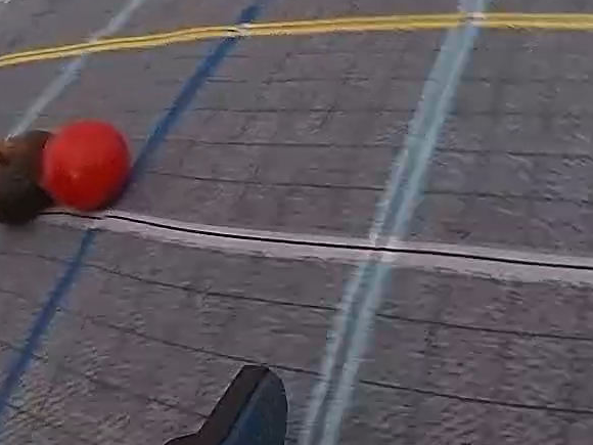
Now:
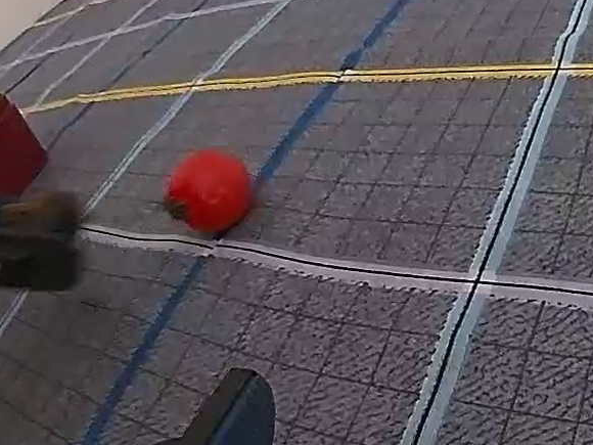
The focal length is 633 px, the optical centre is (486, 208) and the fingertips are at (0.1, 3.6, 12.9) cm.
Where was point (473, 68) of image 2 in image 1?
[377, 18]
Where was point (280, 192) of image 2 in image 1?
[173, 157]
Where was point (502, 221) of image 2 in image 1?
[405, 181]
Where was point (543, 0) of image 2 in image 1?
out of view
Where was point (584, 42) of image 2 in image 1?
out of view
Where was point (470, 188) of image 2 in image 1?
[372, 147]
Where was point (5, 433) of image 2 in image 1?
out of view
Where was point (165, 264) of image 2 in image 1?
[56, 240]
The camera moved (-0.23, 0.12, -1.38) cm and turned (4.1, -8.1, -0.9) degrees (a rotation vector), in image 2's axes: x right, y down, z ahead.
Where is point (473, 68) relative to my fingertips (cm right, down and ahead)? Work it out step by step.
Same point in image 1: (377, 18)
Lens distortion: small
Without the rotation = (377, 18) rotated by (-4.1, 8.1, 0.9) degrees = (471, 68)
Disparity in x = 471 - 473 = -2 px, too small to triangulate
Depth by eye ≈ 26.3 cm
Right of the camera = (x - centre x) × depth / focal length = (473 - 486) × 26.3 / 633 = -0.5 cm
Down from the camera = (y - centre y) × depth / focal length = (68 - 208) × 26.3 / 633 = -5.8 cm
Offset = (right, down, depth) - fingertips = (-0.5, -5.8, 26.3) - (0.1, 3.6, 12.9) = (-0.6, -9.4, 13.4) cm
Is that point where the fingertips would close? no
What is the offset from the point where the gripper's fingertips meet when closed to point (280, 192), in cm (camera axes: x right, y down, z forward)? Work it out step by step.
Same point in image 1: (173, 157)
Lens distortion: too large to triangulate
Depth by eye ≈ 22.8 cm
Right of the camera ≈ -7.7 cm
Down from the camera ≈ -0.6 cm
Offset = (right, down, depth) - fingertips = (-7.7, -0.6, 22.8) - (0.1, 3.6, 12.9) = (-7.8, -4.2, 9.9) cm
Is that point where the fingertips would close? no
